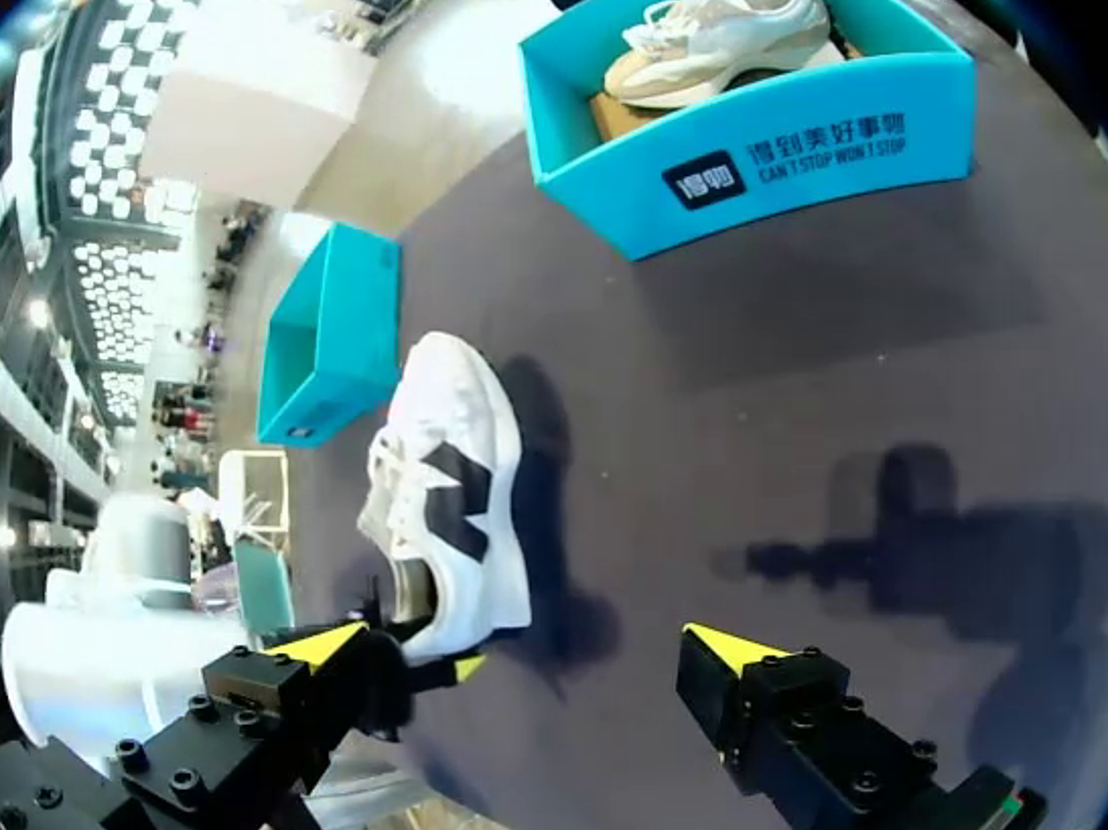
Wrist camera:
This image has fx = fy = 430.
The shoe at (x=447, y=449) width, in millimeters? About 123 millimeters across.
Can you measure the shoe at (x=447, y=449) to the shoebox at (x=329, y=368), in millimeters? Looks like 320 millimeters.
